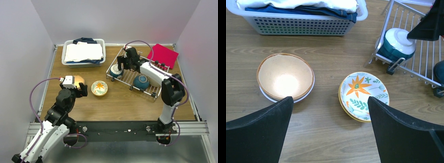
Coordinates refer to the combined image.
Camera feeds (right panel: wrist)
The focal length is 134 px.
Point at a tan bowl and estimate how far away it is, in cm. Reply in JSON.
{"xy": [285, 76], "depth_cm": 32.7}
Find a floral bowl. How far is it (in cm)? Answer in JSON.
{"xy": [363, 94], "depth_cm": 35.7}
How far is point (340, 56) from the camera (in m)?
0.422
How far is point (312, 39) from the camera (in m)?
0.427
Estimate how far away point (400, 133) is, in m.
0.077
